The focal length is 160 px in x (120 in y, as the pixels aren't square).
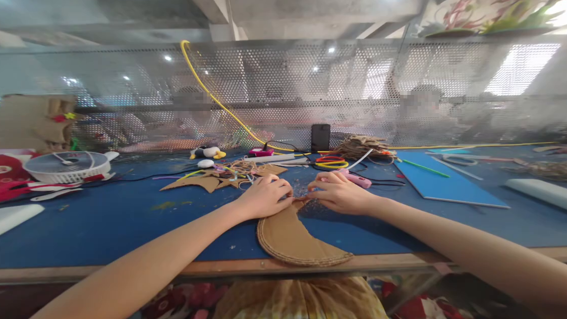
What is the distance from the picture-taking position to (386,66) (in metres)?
4.004

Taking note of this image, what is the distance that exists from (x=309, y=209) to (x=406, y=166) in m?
0.422

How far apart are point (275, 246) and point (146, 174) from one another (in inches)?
21.70

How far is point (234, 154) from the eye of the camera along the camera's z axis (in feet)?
2.334

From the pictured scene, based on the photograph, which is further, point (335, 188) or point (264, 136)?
point (264, 136)

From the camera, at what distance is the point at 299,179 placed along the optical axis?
0.476 m

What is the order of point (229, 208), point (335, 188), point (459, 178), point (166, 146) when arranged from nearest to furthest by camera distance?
point (229, 208) < point (335, 188) < point (459, 178) < point (166, 146)

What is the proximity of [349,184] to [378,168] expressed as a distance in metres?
0.281

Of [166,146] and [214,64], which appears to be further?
[214,64]

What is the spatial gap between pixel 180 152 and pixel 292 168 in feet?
1.853

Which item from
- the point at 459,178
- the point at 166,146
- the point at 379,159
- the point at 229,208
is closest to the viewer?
the point at 229,208

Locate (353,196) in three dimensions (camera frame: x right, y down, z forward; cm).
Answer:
(13.0, 9.1, 29.2)

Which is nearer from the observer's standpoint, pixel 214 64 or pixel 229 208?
pixel 229 208

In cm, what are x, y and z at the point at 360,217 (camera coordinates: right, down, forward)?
(15.2, 15.3, 30.8)

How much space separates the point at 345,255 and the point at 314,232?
6.3 cm

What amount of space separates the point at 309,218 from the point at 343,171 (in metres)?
0.232

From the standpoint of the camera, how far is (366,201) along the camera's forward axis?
0.931 ft

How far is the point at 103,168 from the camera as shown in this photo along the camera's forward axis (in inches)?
21.23

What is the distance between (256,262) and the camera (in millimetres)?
229

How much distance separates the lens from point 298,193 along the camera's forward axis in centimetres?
40.4

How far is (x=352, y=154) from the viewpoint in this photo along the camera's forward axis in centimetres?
61.8

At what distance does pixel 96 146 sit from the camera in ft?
2.792

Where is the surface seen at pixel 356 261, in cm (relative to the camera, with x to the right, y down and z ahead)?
(10.7, 20.1, 22.6)
